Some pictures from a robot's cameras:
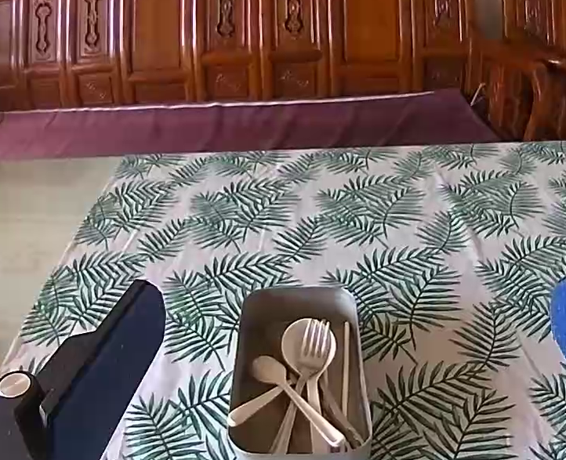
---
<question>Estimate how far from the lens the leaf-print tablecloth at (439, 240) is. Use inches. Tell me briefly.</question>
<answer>I'd estimate 26.1 inches.</answer>
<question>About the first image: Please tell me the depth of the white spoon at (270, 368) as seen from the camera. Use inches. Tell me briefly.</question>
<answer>18.9 inches, roughly.</answer>
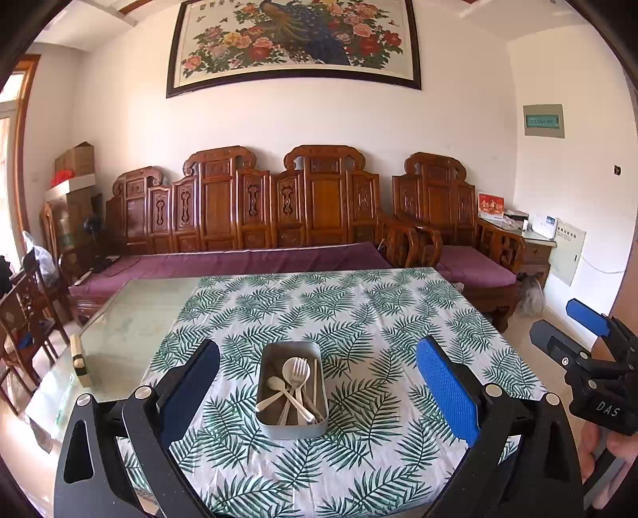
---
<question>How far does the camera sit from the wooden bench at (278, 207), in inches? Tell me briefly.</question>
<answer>Looks like 59.0 inches.</answer>
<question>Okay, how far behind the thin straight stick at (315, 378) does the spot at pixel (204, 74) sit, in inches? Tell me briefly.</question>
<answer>Depth difference is 25.8 inches.</answer>
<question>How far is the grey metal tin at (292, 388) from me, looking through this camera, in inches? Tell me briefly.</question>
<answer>I'd say 17.1 inches.</answer>
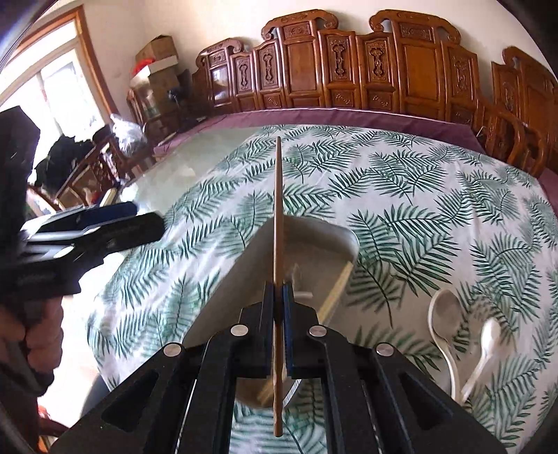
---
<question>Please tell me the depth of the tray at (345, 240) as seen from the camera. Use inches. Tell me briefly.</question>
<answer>Around 9.6 inches.</answer>
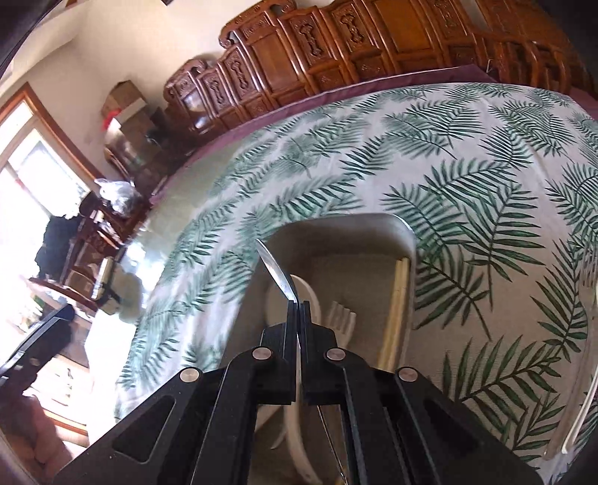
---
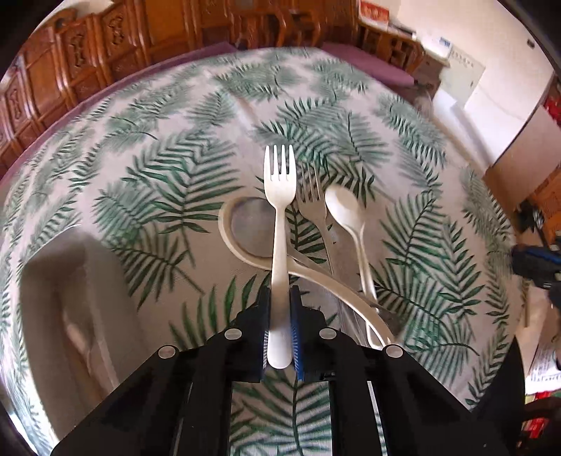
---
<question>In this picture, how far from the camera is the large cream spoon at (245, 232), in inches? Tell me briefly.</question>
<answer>Estimated at 7.0 inches.</answer>
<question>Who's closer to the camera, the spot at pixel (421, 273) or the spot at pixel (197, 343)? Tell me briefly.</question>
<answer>The spot at pixel (197, 343) sits closer.</answer>
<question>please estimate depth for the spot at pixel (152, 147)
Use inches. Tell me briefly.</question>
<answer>Roughly 8.6 inches from the viewpoint.</answer>
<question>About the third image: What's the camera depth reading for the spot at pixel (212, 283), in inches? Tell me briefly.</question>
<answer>Close to 11.5 inches.</answer>
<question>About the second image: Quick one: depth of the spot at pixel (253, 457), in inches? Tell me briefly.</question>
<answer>The depth is 12.3 inches.</answer>
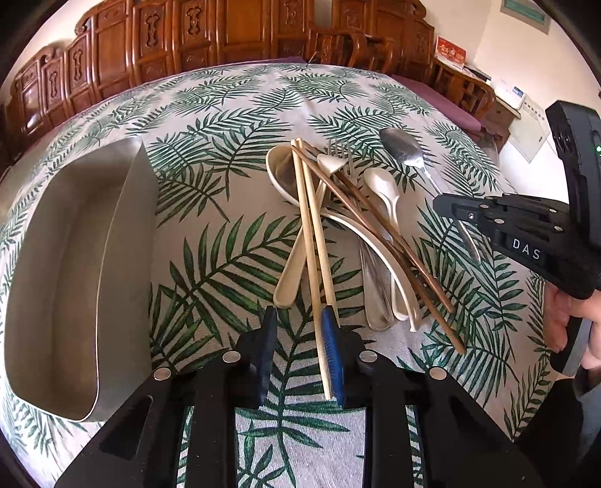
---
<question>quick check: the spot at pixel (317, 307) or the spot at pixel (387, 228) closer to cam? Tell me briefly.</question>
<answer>The nearer one is the spot at pixel (317, 307).</answer>
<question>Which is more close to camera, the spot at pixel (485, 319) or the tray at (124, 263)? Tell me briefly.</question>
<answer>The tray at (124, 263) sits closer.</answer>
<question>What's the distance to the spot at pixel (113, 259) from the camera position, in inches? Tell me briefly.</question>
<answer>Around 3.6 inches.</answer>
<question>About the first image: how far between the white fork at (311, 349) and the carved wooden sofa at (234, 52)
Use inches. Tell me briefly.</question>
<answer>About 47.5 inches.</answer>
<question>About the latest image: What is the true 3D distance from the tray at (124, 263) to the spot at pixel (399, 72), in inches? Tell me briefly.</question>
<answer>Around 60.9 inches, point to point.</answer>
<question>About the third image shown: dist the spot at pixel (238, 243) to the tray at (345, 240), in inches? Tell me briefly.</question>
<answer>Looks like 6.5 inches.</answer>
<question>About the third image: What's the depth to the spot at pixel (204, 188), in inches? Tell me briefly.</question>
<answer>I'd estimate 18.9 inches.</answer>
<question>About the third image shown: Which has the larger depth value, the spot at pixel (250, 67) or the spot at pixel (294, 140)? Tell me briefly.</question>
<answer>The spot at pixel (250, 67) is more distant.</answer>
